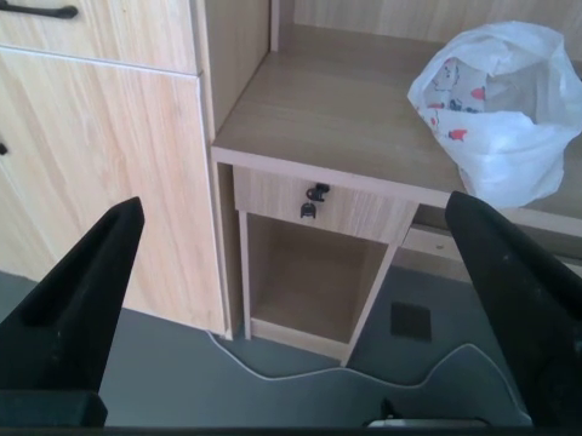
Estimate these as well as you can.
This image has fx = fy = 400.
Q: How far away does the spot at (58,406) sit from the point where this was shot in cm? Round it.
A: 6 cm
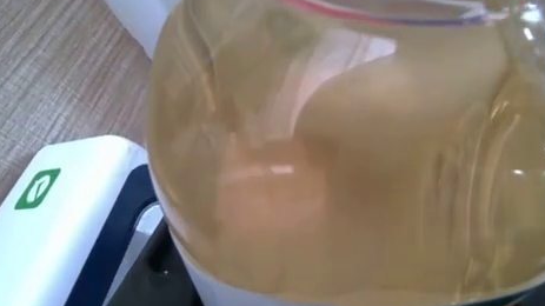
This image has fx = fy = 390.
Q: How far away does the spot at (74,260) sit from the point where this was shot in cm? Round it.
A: 12 cm
